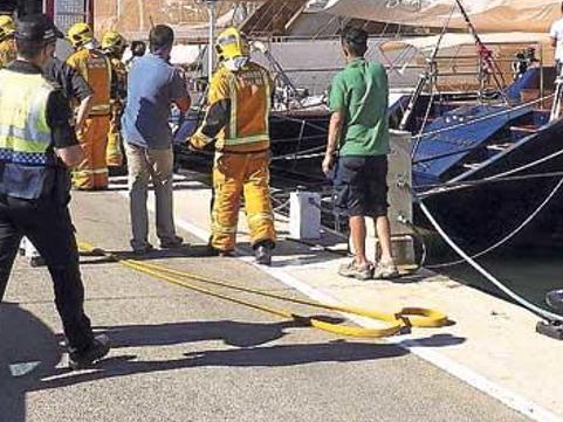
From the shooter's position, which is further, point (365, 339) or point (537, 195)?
point (537, 195)

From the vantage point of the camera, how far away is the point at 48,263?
5.59m

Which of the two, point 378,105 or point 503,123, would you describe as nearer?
point 378,105

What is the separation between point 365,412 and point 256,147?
370cm

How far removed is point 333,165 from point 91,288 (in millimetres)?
1829

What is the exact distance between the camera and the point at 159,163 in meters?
9.34

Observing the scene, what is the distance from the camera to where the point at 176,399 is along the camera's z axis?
5.45m

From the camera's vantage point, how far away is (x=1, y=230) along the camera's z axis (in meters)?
5.45

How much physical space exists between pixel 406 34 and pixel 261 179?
722 inches

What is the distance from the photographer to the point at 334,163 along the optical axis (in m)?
8.15

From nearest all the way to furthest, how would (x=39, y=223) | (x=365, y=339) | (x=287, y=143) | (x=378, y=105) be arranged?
(x=39, y=223)
(x=365, y=339)
(x=378, y=105)
(x=287, y=143)

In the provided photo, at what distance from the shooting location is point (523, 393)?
5.57 m

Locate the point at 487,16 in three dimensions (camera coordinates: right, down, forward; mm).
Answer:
(3923, -3701, 22275)

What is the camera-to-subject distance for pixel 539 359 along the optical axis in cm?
621

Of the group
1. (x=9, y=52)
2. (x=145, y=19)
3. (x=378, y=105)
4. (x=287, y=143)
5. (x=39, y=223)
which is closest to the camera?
(x=39, y=223)

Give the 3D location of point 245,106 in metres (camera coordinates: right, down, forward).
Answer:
(-0.26, -0.76, 8.55)

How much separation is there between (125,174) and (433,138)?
3.94 m

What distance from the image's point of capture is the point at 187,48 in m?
30.9

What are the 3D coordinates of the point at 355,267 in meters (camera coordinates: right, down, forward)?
(0.52, 0.40, 8.33)

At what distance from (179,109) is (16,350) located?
3754mm

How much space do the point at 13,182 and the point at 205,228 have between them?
538cm

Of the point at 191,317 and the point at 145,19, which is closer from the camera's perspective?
the point at 191,317

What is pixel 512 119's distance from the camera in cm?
1413
